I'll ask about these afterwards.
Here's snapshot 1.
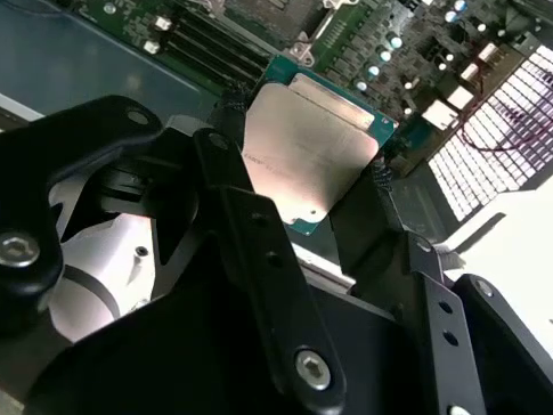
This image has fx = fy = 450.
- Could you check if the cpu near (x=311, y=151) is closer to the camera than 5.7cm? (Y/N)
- N
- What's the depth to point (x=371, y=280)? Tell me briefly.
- Looks like 12.3cm.
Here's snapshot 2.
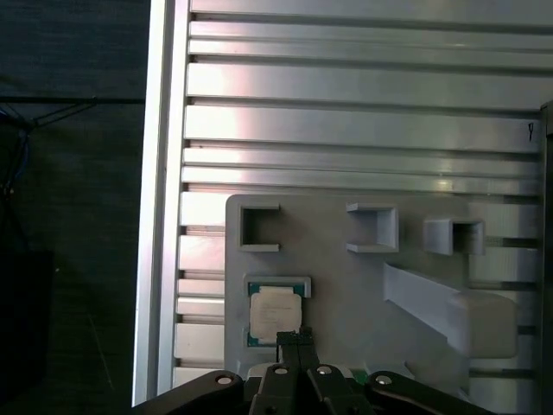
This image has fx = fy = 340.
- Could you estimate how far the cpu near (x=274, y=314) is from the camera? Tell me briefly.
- About 28.8cm from the camera.
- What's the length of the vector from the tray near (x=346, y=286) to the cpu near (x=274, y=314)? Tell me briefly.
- 6.8cm
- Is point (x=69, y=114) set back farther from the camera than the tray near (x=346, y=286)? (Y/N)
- Y
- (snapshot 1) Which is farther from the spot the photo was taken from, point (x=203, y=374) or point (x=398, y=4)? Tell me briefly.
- Looks like point (x=398, y=4).
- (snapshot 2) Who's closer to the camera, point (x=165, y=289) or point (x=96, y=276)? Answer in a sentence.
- The closer one is point (x=165, y=289).
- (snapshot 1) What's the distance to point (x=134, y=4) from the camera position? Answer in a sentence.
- Its depth is about 31.8cm.
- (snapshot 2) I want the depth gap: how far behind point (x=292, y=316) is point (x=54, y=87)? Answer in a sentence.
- Point (x=54, y=87) is farther by 90.6cm.
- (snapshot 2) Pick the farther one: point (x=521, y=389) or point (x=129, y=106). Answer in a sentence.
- Point (x=129, y=106) is the more distant one.
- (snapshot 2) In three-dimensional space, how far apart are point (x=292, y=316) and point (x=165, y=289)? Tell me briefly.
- Just about 11.8cm.
